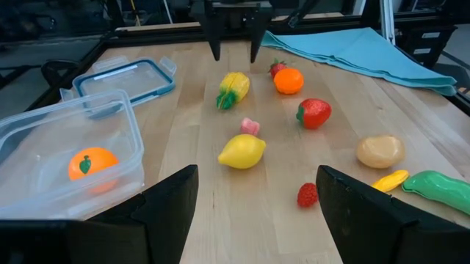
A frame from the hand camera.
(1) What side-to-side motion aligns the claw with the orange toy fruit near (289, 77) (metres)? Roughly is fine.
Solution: 0.08 m right
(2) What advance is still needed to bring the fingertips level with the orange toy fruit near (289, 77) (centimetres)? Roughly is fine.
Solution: 33 cm
